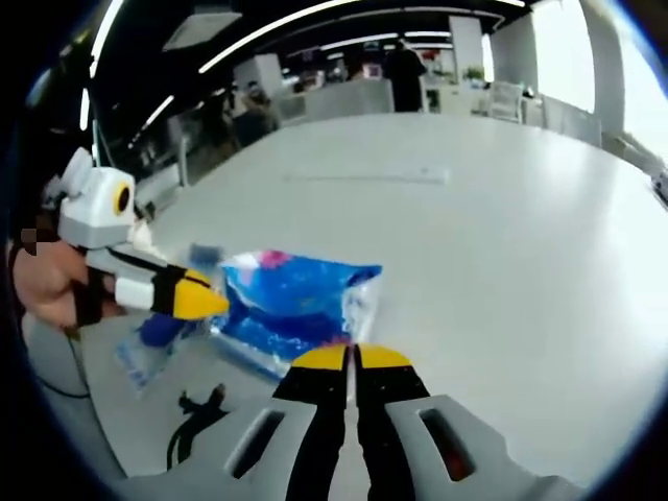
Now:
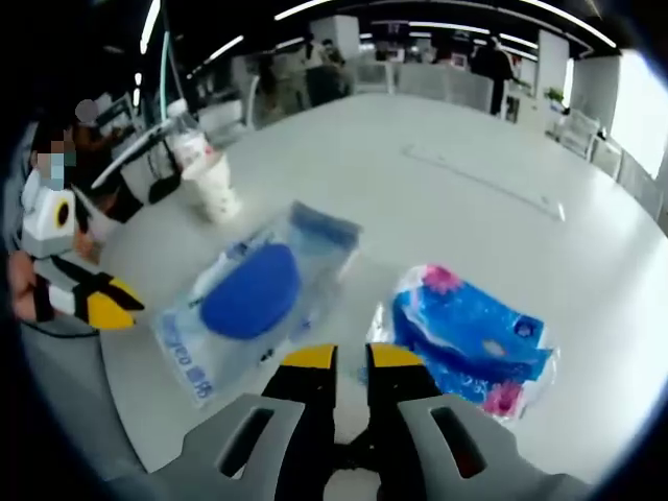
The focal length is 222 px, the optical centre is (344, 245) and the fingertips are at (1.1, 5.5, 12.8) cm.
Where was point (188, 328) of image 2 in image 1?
[132, 346]
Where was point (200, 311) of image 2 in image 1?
[140, 335]
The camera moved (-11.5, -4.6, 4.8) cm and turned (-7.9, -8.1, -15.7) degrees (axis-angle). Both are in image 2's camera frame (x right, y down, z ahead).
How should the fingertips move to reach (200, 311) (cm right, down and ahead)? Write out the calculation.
Same point in image 1: (140, 335)
Lens distortion: large, but it mostly cancels out here
With the camera's turn undone = (140, 335) rotated by (7.9, 8.1, 15.7) degrees = (186, 248)
Shift in y = 248 - 311 = -63 px
Pixels from centre = 248 - 245 = 3 px
Depth = (focal length * move down - pixels from centre * move ahead) / shift = (222 * (-4.6) - 3 * 4.8) / (-63) = (-1021.2 - 14.4) / (-63) = -1035.6 / (-63) = 16.4 cm
Right of the camera ~ -13.0 cm
Down from the camera ~ 6.0 cm
From the fingertips = (right, down, depth) - fingertips = (-13.0, 6.0, 16.4) - (1.1, 5.5, 12.8) = (-14.1, 0.5, 3.6) cm
Between the fingers? no
